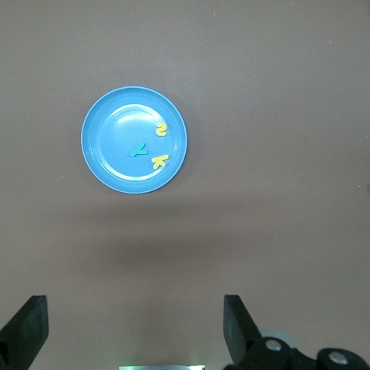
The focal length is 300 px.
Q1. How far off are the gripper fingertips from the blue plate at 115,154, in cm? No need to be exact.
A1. Roughly 44 cm.

